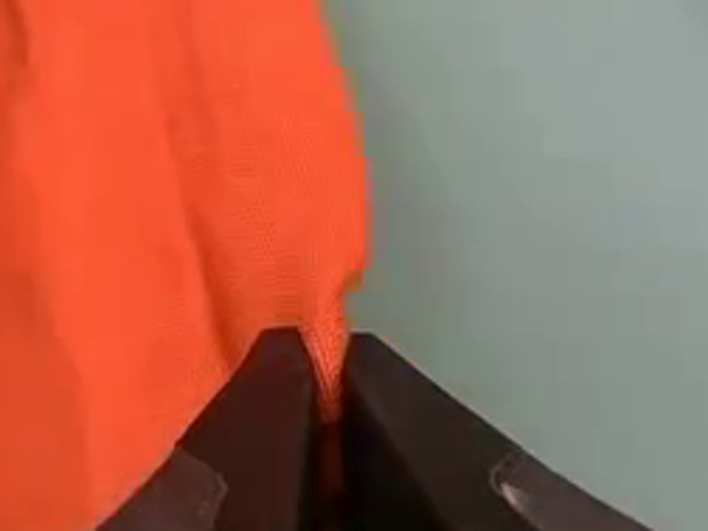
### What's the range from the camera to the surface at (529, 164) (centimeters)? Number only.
21

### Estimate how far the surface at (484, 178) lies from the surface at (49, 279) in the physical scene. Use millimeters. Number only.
97

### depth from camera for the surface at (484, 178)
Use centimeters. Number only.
21

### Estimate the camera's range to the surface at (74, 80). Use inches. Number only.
7

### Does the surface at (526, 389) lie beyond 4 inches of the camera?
Yes.

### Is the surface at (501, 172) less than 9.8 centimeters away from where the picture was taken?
No.

